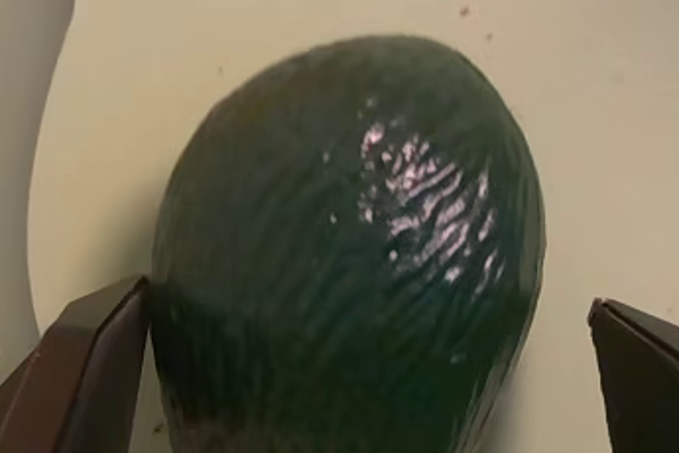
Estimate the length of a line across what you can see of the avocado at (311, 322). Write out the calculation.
Actual size: about 6.0 cm
Edges: (153, 350), (537, 284)
Apparent size = sqrt((537 - 153)^2 + (350 - 284)^2) = 390 px
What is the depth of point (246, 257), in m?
0.111
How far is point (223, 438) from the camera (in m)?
0.117
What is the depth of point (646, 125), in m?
0.161
